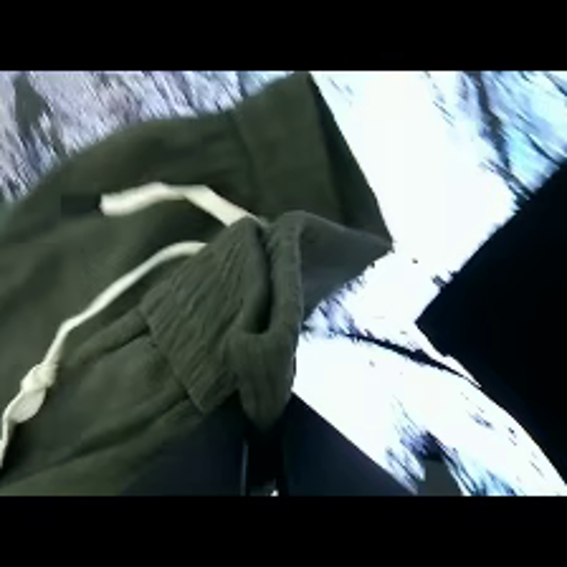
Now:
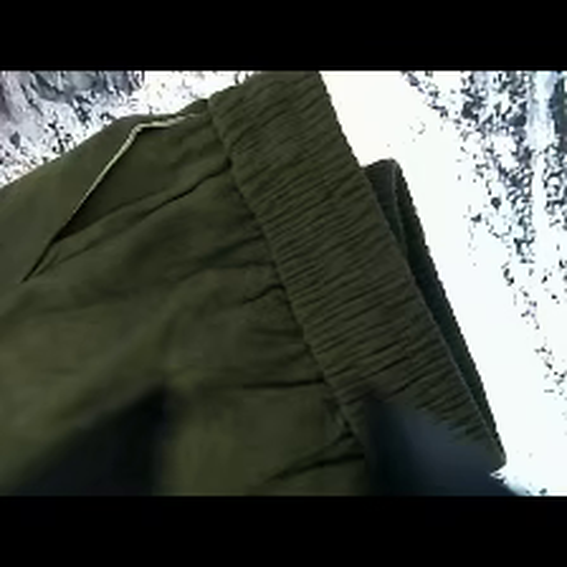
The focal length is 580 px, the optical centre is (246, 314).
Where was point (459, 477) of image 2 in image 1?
on the gripper
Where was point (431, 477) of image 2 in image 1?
on the gripper
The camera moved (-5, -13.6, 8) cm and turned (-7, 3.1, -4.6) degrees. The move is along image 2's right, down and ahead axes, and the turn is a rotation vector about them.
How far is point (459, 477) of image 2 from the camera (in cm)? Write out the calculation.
In image 1: it moves with the camera, so can't triangulate
Estimated depth ≈ 10.7 cm
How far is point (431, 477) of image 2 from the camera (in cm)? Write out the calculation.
In image 1: it moves with the camera, so can't triangulate
Estimated depth ≈ 11.2 cm
